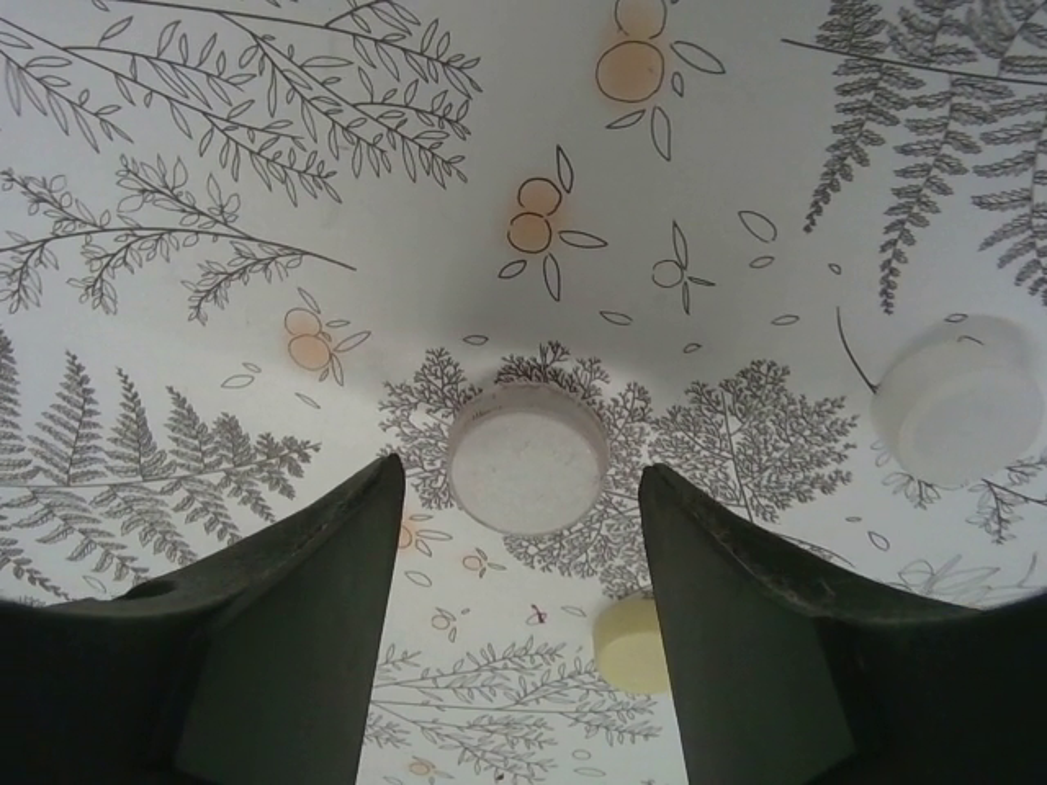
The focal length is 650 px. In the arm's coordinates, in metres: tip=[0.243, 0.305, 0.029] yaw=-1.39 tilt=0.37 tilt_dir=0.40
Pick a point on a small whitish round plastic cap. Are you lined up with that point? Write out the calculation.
Small whitish round plastic cap: at (529, 457)
Where the gripper would land: (521, 461)
Offset right in the picture ≈ 0.002 m
Offset up in the picture ≈ 0.002 m
Picture right, in the arm's axes = (cos(yaw), sin(yaw)) = (cos(-1.39), sin(-1.39)) = (0.180, -0.984)
Picture up, in the arm's axes = (-sin(yaw), cos(yaw)) = (0.984, 0.180)
Move = offset right × picture right + offset up × picture up = 0.002 × (0.180, -0.984) + 0.002 × (0.984, 0.180) = (0.002, -0.002) m
Target = tip + move = (0.243, 0.305) + (0.002, -0.002) = (0.245, 0.303) m
Distance to move = √(0.002² + (-0.002)²) = 0.003 m
Lined up (within 0.02 m)? 0.003 < 0.02, so yes
